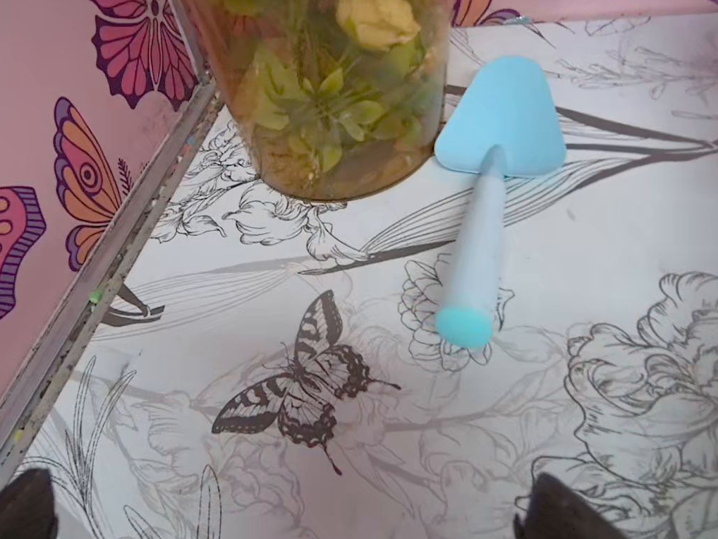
the flower vase located at 317,34 left-right relation to gripper	Right.
Cam-frame end effector up/down to face the flower vase located at 317,34	Up.
the blue trowel located at 492,161 distance along gripper axis	201 mm.
gripper lateral delta to the blue trowel located at 492,161	Right 118 mm.
